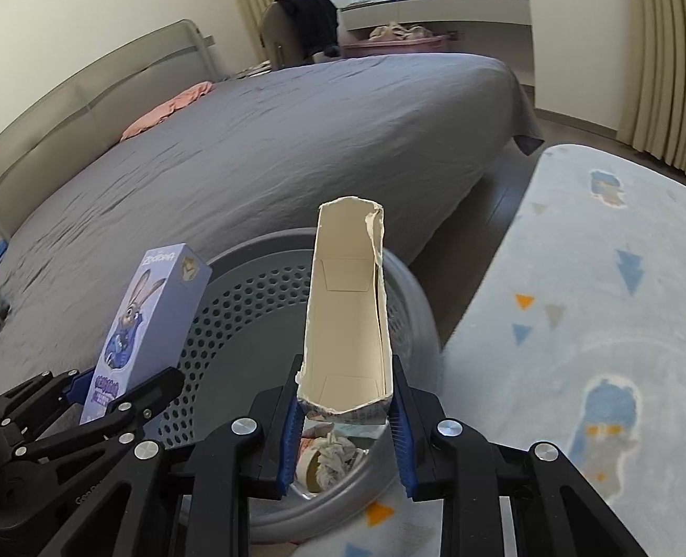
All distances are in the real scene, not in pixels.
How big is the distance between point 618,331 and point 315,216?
36.3cm

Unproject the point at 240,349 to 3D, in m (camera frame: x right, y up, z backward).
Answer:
(-0.121, -0.083, -0.363)

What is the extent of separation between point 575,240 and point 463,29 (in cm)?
243.4

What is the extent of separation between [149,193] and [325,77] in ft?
2.190

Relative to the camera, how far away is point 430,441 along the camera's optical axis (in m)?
0.073

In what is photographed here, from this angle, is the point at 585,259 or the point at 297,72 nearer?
the point at 585,259

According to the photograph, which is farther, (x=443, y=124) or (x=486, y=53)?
(x=486, y=53)

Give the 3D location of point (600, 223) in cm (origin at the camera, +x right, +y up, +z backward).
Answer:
(26.3, 6.0, -24.8)

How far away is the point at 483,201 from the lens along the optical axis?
105.6cm

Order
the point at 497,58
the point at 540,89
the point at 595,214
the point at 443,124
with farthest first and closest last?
1. the point at 497,58
2. the point at 540,89
3. the point at 443,124
4. the point at 595,214

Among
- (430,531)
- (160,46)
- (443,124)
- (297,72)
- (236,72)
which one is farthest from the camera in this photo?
(236,72)

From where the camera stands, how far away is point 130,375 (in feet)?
0.448

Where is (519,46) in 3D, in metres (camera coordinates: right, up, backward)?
(1.200, 1.622, -1.531)

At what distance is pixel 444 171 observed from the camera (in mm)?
611

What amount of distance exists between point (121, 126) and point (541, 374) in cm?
234.8

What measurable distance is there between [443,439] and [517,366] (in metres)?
0.144

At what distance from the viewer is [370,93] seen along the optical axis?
573 millimetres

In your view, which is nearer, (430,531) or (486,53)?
(430,531)

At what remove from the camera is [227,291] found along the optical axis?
1.080ft

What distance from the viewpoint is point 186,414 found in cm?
28.2

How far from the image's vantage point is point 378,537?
0.430 feet

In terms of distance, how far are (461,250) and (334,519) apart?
0.890m

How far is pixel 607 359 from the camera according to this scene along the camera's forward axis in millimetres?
162
